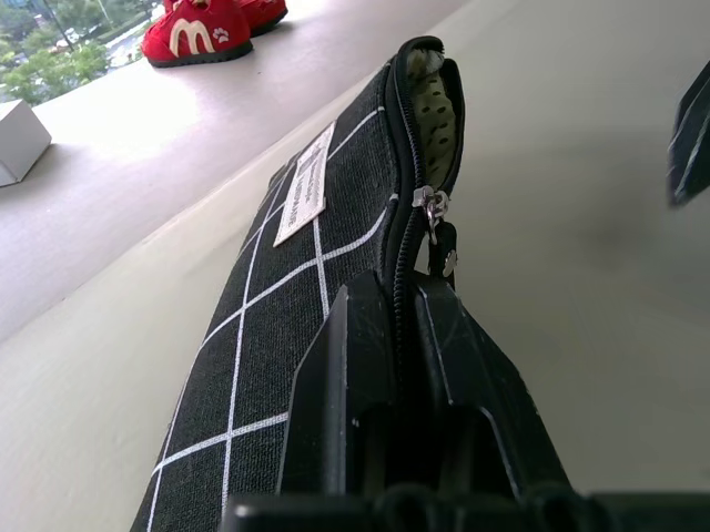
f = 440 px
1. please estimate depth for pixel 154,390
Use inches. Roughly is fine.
Around 7 inches.
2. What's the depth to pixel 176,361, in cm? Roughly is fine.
Depth: 18 centimetres.
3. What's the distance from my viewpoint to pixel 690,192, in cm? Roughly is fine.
Roughly 14 centimetres.
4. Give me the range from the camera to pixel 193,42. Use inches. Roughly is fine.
Approximately 19 inches.
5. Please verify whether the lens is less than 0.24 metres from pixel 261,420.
Yes
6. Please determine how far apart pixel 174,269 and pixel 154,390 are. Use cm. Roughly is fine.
Approximately 7 centimetres.
